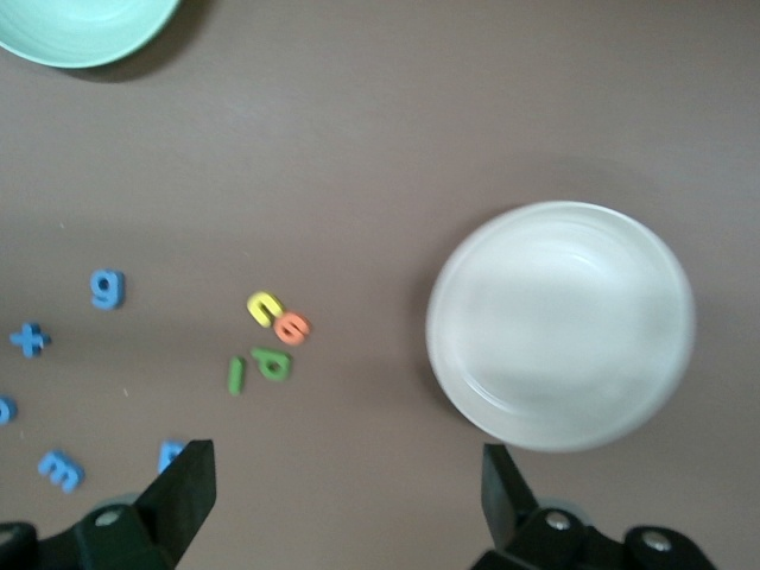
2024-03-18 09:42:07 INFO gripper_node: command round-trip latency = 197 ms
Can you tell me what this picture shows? Small colourful letter-shaped pieces lie on a grey-brown surface with a round white plate and part of a mint green dish, while two black gripper fingers reach in from the bottom edge.
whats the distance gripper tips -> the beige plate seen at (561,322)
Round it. 26 cm from the fingertips.
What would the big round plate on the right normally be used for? A plate is normally used for serving or eating food.
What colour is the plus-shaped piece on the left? The plus-shaped piece is blue.
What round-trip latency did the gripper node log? The gripper node logged a round-trip latency of 197 ms.
